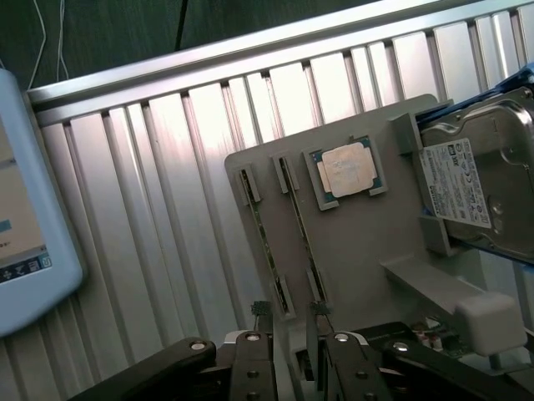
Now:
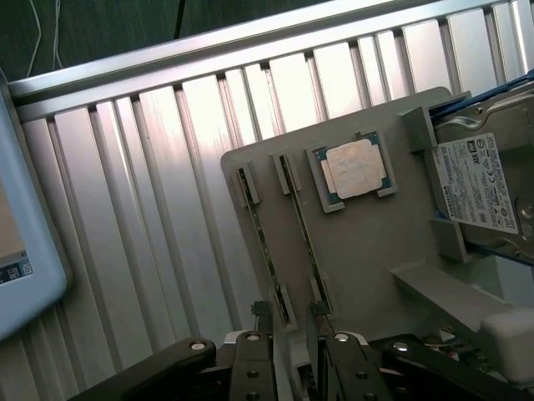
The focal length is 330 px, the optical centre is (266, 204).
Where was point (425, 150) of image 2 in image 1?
[413, 153]
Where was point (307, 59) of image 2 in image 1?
[304, 68]
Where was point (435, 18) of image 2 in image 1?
[423, 31]
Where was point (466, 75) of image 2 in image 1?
[452, 83]
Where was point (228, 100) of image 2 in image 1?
[231, 106]
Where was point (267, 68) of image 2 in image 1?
[267, 76]
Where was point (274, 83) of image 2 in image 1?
[273, 91]
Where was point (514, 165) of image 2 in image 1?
[486, 167]
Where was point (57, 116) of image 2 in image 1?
[72, 121]
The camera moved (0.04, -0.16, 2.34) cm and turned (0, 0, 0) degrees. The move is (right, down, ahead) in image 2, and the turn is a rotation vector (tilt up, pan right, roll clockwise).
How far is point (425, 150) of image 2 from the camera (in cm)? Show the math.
In image 1: (413, 153)
Lens distortion: small
Corrected for the turn = (413, 153) rotated by (0, 0, 0) degrees = (413, 153)
Shift in x = 413 - 425 = -12 px
Pixels from centre = 413 - 266 = 147 px
Depth = (focal length * move right - pixels from centre * move ahead) / shift = (330 * 0.04 - 147 * 2.34) / (-12) = (13.2 - 343.98) / (-12) = -330.78 / (-12) = 27.6 cm
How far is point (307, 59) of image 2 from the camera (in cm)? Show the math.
In image 1: (304, 68)
Lens distortion: small
Corrected for the turn = (304, 68) rotated by (0, 0, 0) degrees = (304, 68)
Shift in y = 68 - 59 = 9 px, too small to triangulate
Estimated depth: about 29.1 cm
